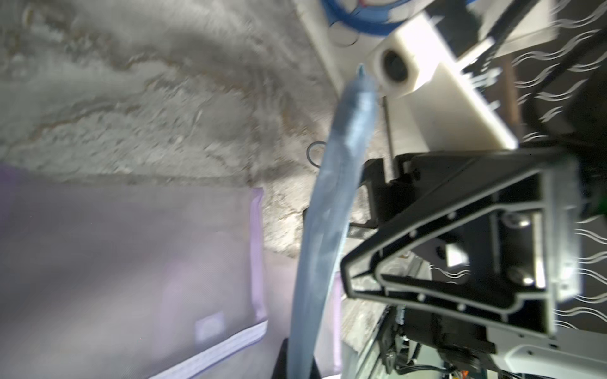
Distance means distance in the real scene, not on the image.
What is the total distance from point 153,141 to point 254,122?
0.08 meters

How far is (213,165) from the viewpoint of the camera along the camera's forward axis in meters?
0.17

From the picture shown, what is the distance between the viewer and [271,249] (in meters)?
0.21

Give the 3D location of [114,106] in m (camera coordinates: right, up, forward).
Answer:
(-0.107, 0.040, 0.123)

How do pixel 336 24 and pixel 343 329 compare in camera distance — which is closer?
pixel 336 24

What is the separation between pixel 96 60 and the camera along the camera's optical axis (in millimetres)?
117

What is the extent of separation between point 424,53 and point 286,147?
0.463 feet

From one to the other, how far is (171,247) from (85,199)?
0.05 m

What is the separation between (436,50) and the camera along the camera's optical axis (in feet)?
0.36

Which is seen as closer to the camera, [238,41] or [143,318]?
[143,318]

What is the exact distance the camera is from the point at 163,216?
14.2cm

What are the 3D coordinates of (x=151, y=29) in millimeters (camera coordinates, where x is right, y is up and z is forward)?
(-94, 89, 134)

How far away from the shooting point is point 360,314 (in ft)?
1.02

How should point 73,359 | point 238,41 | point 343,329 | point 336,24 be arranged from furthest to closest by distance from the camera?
point 343,329 > point 336,24 > point 238,41 > point 73,359

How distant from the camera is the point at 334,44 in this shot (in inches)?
9.74

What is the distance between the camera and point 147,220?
135mm

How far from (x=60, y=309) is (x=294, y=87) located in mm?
226

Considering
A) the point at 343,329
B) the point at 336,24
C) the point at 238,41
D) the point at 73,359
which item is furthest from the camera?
the point at 343,329

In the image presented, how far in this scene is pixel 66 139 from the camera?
4.32 inches

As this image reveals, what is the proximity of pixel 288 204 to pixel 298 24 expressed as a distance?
0.18 metres

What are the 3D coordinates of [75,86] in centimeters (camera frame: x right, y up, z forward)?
(-11.8, 4.6, 11.1)

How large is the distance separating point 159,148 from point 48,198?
0.06 meters

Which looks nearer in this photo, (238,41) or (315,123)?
(238,41)
